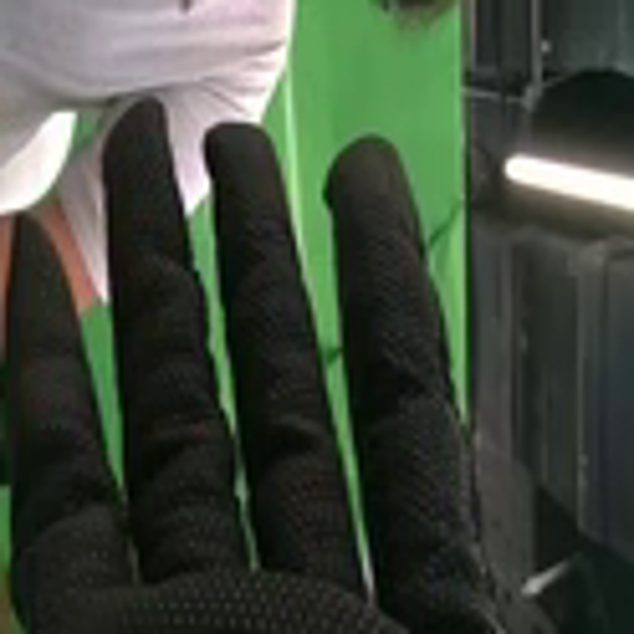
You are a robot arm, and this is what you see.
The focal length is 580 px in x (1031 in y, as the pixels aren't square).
what depth is the spot at 365,74 at
No need to be exact.
1.2 m.
What distance is the spot at 503,288 from the camera at? No need to be exact.
1.7 m.
From the camera's point of view, which is nearer: the spot at 171,48 or the spot at 524,375?
The spot at 171,48.
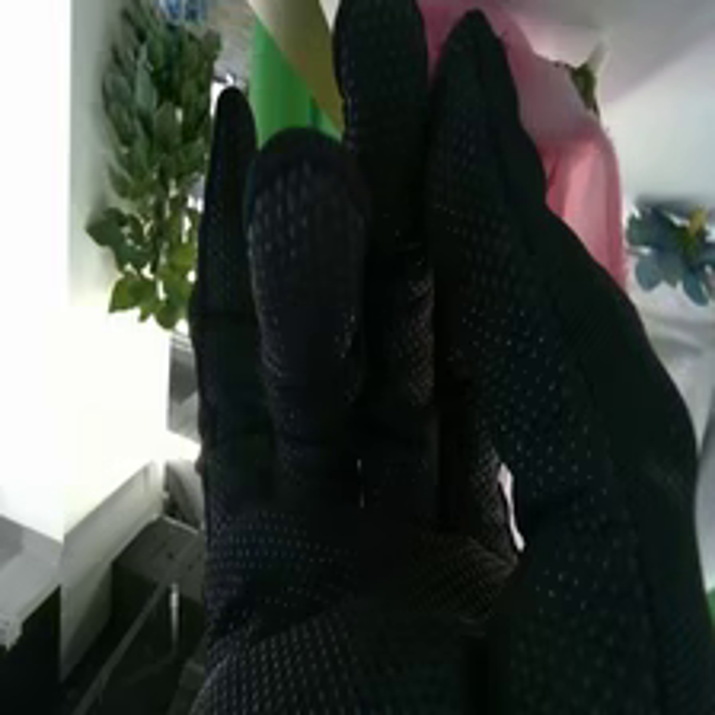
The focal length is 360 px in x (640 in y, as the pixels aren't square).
what depth is the spot at 81,237 at
No need to be exact.
2.1 m.
What distance is the spot at 145,138 from the camera at? No need to be exact.
2.2 m.
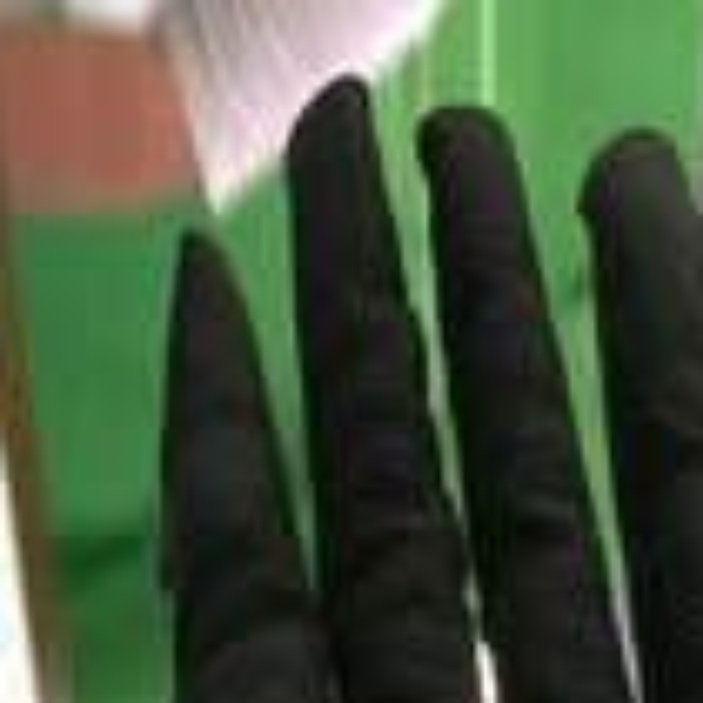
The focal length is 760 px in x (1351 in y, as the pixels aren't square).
what depth is the spot at 16,679 at
No need to be exact.
0.5 m.
What distance is the spot at 659,56 from the camera at? No need to be exact.
1.1 m.
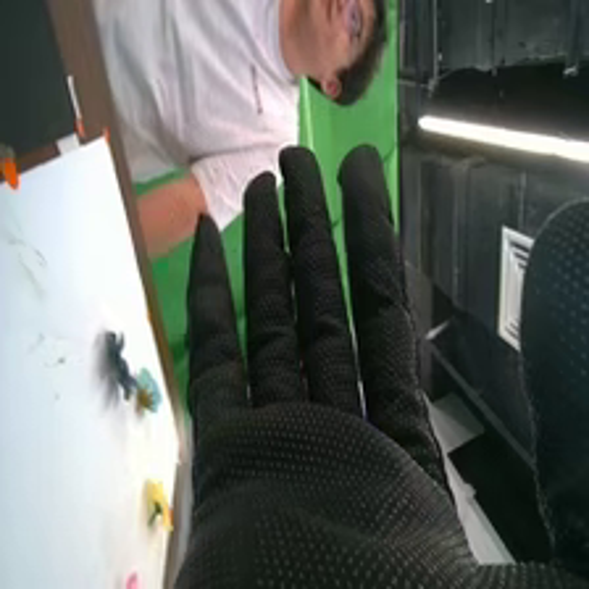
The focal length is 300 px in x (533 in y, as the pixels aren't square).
what depth is the blue flower located at 148,390 at
No need to be exact.
0.4 m.
What distance is the spot at 343,135 from the camera at? No need to be exact.
1.2 m.
